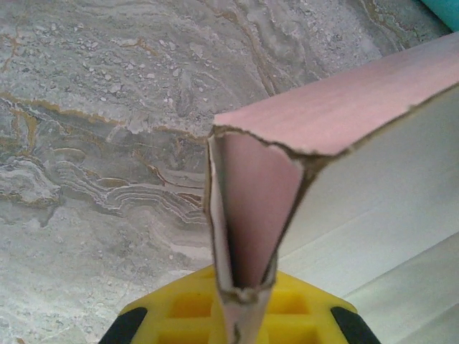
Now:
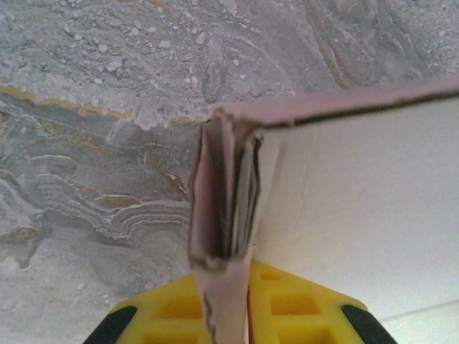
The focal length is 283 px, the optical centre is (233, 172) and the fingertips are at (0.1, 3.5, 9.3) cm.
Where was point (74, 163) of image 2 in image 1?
[84, 154]
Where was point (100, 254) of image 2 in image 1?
[98, 220]
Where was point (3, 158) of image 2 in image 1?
[35, 149]
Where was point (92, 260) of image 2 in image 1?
[91, 224]
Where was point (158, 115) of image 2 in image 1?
[144, 124]
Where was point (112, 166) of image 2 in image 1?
[110, 158]
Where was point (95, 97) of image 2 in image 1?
[100, 110]
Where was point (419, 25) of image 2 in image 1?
[336, 67]
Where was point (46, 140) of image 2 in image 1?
[65, 138]
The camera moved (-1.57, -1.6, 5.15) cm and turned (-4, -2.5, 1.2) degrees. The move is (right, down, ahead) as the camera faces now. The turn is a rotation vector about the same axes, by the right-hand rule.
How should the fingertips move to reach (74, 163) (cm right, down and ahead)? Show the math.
Same point in image 1: (84, 154)
Lens distortion: small
With the camera's turn undone = (84, 154) rotated by (4, 2.5, -1.2) degrees = (98, 138)
Disparity in y = 138 − 163 = -25 px
Pixels from centre = 138 − 172 = -34 px
Depth = (focal length × move down − pixels from centre × move ahead) / disparity = (283 × (-1.6) − (-34) × 5.15) / (-25) = (-452.8 − (-175.1)) / (-25) = -277.7 / (-25) = 11.1 cm
Right of the camera = (x − centre x) × depth / focal length = (74 − 233) × 11.1 / 283 = -6.2 cm
Down from the camera = (y − centre y) × depth / focal length = (163 − 172) × 11.1 / 283 = -0.4 cm
Offset = (right, down, depth) − fingertips = (-6.2, -0.4, 11.1) − (0.1, 3.5, 9.3) = (-6.3, -3.9, 1.8) cm
Would the fingertips close on that exact spot? no
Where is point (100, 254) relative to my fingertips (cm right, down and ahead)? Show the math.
Same point in image 1: (98, 220)
Lens distortion: small
With the camera's turn undone = (98, 220) rotated by (4, 2.5, -1.2) degrees = (115, 202)
Disparity in y = 202 − 254 = -52 px
Pixels from centre = 202 − 172 = 30 px
Depth = (focal length × move down − pixels from centre × move ahead) / disparity = (283 × (-1.6) − 30 × 5.15) / (-52) = (-452.8 − 154.5) / (-52) = -607.3 / (-52) = 11.7 cm
Right of the camera = (x − centre x) × depth / focal length = (100 − 233) × 11.7 / 283 = -5.5 cm
Down from the camera = (y − centre y) × depth / focal length = (254 − 172) × 11.7 / 283 = 3.4 cm
Offset = (right, down, depth) − fingertips = (-5.5, 3.4, 11.7) − (0.1, 3.5, 9.3) = (-5.6, -0.1, 2.4) cm
Would the fingertips close on that exact spot? no
